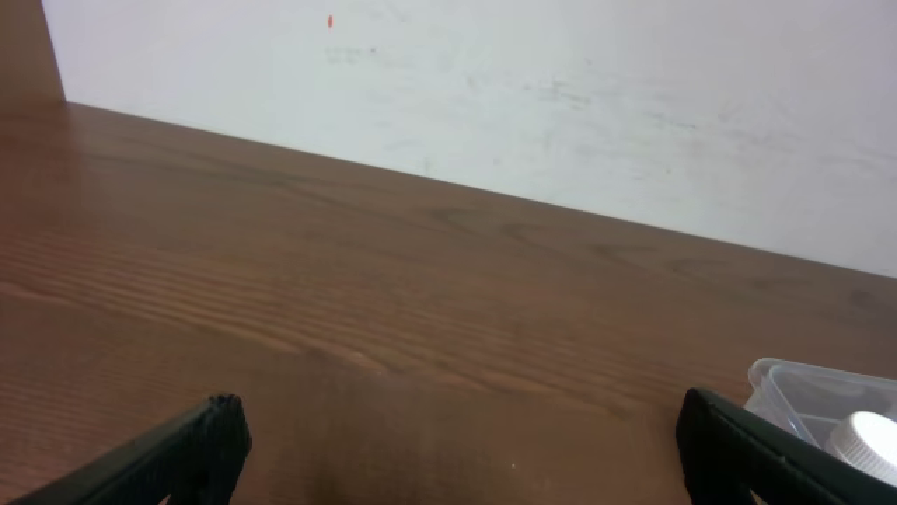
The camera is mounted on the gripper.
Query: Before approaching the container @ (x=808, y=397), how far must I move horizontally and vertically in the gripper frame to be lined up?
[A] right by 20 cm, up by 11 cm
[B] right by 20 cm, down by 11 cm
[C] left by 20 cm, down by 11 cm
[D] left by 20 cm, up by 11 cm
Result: [B] right by 20 cm, down by 11 cm
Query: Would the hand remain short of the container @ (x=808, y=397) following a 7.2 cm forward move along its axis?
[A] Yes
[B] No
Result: [A] Yes
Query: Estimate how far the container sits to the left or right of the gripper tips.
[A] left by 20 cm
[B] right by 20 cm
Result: [B] right by 20 cm
